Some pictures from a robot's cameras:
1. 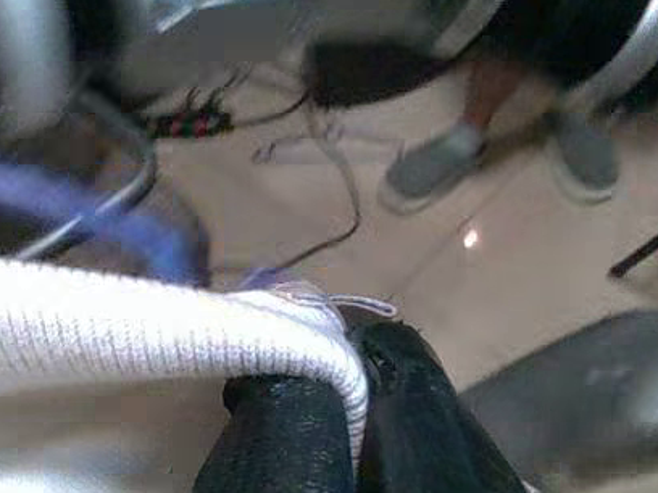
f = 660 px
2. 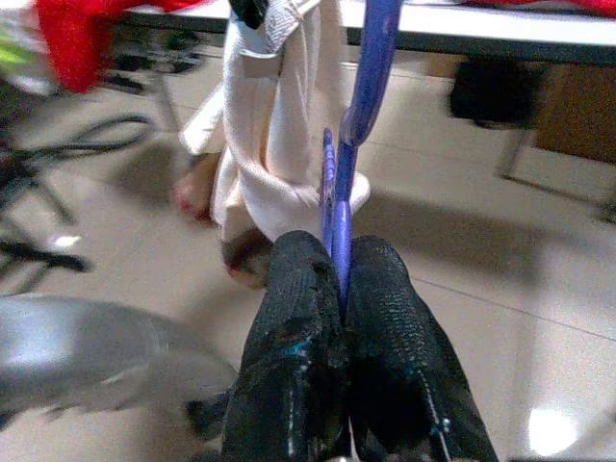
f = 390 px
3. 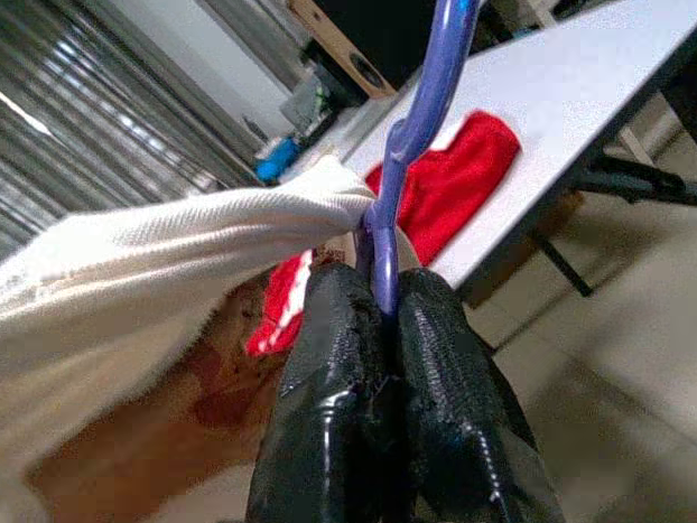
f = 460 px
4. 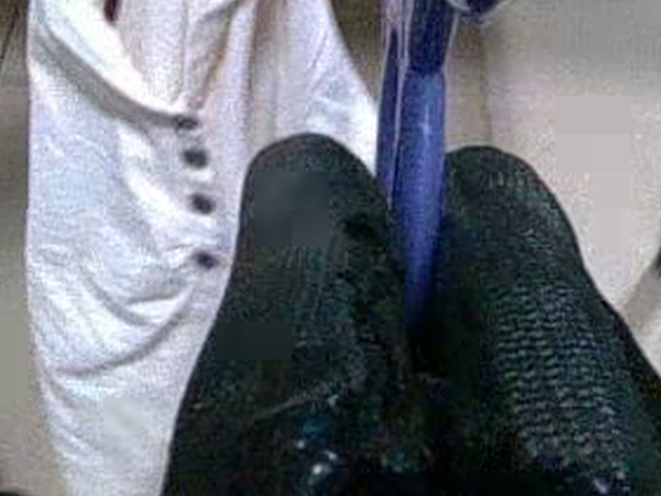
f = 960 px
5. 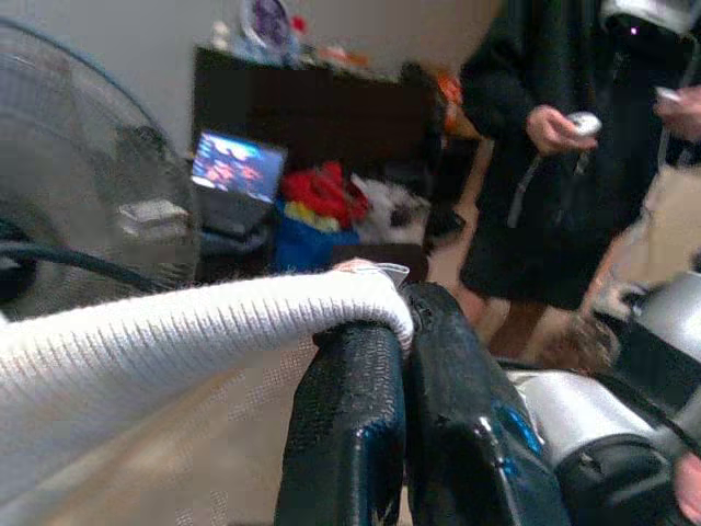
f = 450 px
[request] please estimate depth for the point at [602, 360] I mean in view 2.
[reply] 82.7 centimeters
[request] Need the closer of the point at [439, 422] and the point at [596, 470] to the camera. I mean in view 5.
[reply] the point at [439, 422]
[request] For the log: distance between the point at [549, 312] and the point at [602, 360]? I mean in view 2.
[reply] 13.4 centimeters
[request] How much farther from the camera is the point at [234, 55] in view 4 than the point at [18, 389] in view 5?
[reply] 28.2 centimeters
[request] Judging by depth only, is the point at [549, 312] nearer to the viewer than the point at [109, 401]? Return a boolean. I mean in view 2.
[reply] false
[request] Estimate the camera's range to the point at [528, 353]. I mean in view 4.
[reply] 6.5 centimeters
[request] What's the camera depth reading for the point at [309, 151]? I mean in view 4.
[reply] 8.3 centimeters
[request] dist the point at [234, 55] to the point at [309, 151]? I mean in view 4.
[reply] 27.1 centimeters
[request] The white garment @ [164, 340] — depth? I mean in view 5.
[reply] 6.5 centimeters
